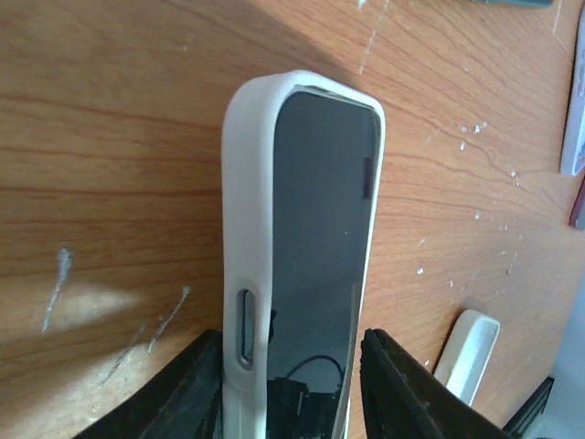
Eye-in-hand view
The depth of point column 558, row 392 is 67 cm.
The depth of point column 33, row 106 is 7 cm.
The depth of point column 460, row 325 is 24 cm.
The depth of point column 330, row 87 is 9 cm.
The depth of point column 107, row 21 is 7 cm.
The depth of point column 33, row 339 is 8 cm.
